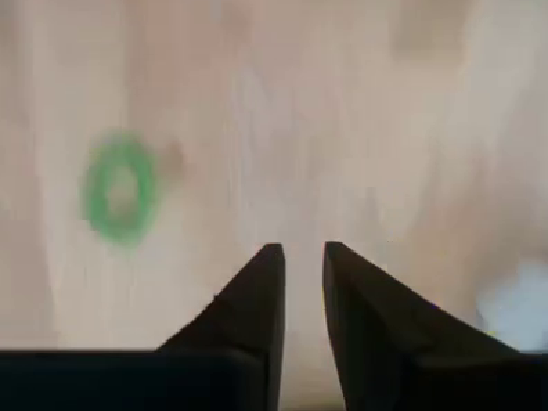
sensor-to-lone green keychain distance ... 246 mm
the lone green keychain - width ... 39 mm
